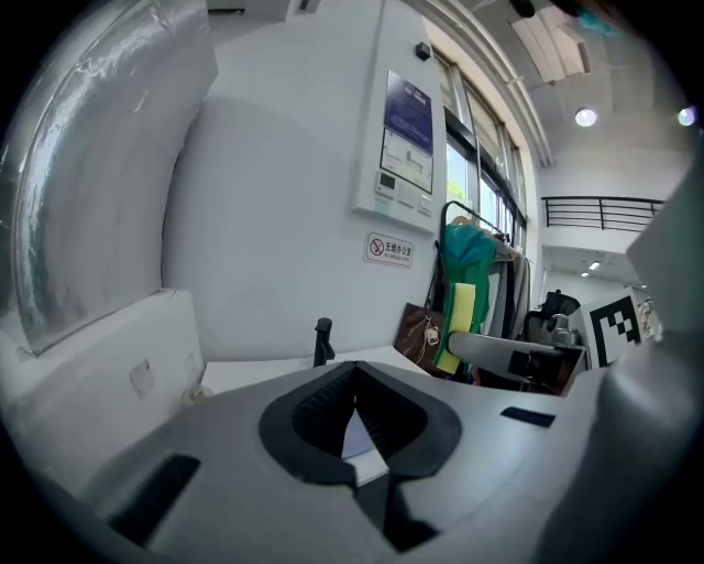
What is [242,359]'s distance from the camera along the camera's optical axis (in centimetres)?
46.3

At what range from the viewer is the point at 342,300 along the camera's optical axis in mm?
604

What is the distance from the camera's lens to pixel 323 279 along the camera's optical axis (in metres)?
0.563

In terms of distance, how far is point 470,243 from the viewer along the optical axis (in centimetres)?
72.1

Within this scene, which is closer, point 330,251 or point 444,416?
point 444,416

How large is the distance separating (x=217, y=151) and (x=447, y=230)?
1005 mm

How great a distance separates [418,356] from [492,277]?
1.704 feet

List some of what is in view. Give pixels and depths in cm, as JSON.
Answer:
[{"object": "sponge", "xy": [460, 326], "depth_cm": 14.1}]

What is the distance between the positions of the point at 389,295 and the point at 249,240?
1.845 ft

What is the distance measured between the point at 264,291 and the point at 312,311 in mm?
174

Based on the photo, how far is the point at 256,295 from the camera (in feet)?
1.538

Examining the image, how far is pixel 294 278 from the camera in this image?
51.7 centimetres

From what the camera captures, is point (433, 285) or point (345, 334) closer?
point (345, 334)

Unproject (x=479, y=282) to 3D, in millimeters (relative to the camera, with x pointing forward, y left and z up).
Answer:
(702, -628, -7)

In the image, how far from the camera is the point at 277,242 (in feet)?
1.566

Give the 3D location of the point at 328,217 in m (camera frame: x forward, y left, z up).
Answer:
(0.538, 0.079, 0.216)

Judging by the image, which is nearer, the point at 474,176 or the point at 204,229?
the point at 204,229

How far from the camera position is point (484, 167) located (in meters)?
1.408
